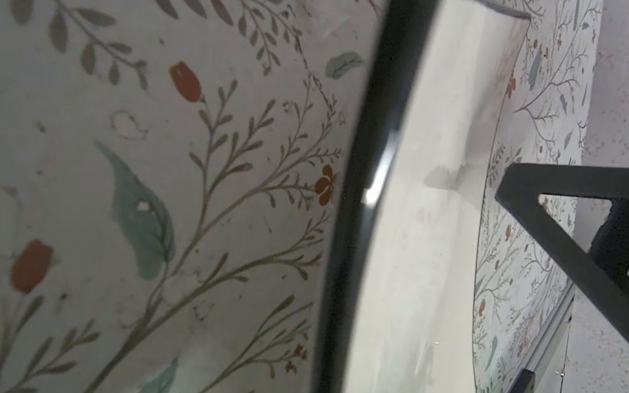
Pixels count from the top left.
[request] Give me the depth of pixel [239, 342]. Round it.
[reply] That's 13 cm.
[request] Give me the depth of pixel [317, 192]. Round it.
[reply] That's 15 cm.
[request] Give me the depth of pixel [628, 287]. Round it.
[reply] That's 15 cm.
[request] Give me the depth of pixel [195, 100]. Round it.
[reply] That's 11 cm.
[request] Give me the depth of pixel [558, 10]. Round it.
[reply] That's 32 cm.
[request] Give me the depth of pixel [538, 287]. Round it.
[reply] That's 41 cm.
